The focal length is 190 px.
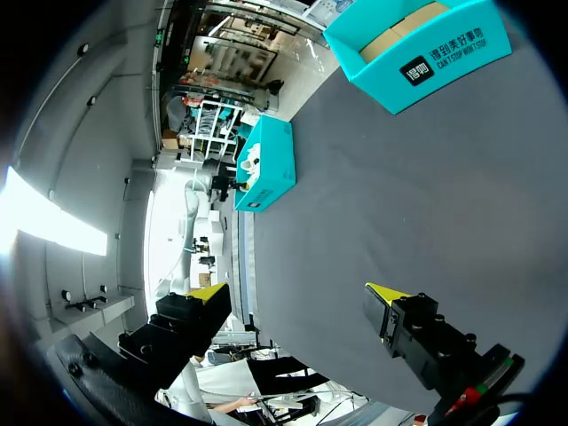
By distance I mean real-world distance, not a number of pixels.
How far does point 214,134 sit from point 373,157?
4.29 metres

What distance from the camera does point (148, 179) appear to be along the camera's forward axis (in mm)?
3882

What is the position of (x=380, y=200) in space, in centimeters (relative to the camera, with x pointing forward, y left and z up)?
(35.5, -16.8, 3.7)

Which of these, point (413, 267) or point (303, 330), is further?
point (303, 330)

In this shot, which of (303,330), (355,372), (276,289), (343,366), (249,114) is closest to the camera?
(355,372)

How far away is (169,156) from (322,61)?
4.68 meters

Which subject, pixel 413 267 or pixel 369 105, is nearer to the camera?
pixel 413 267

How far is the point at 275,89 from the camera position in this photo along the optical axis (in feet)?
10.03

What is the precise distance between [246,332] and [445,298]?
7.978ft

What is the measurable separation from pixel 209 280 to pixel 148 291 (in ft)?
5.85

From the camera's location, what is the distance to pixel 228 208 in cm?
187.2

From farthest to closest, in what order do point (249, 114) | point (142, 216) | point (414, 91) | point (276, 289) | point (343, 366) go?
point (142, 216)
point (249, 114)
point (276, 289)
point (343, 366)
point (414, 91)

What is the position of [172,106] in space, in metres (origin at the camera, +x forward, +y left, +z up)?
(2.264, 2.187, 1.942)

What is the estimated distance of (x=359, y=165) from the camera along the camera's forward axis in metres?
0.41

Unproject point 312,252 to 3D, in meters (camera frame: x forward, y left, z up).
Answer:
(0.545, -0.044, -0.101)

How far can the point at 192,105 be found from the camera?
2538 millimetres

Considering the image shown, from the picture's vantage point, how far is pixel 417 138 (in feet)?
0.91

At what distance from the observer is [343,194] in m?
0.45

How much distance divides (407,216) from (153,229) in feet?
17.57

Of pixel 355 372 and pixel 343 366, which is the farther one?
pixel 343 366

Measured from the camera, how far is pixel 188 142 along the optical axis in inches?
151.92

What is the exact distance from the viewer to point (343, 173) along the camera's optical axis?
45.5 centimetres

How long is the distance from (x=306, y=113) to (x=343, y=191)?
38.5cm
